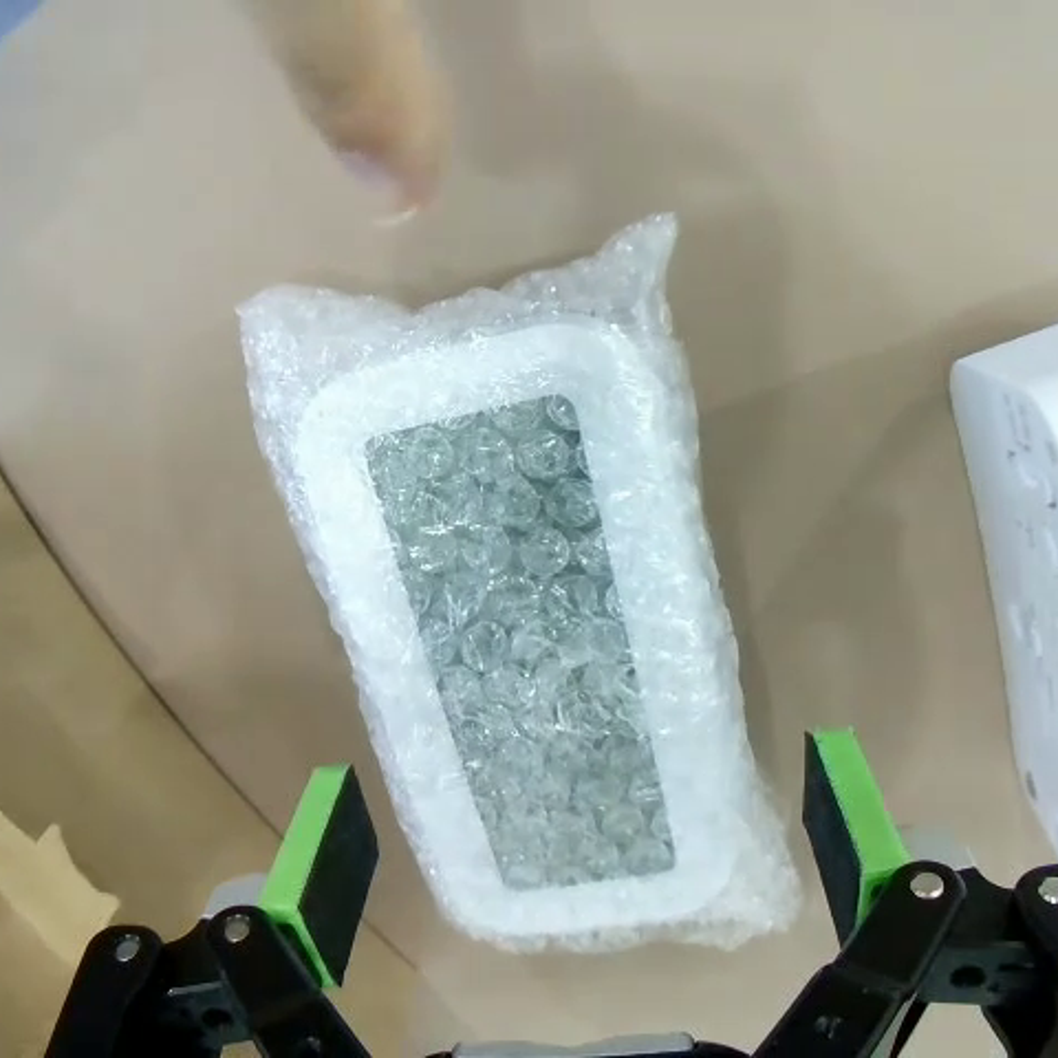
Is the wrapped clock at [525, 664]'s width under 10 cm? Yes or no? Yes
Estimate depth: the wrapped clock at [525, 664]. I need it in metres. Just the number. 0.156
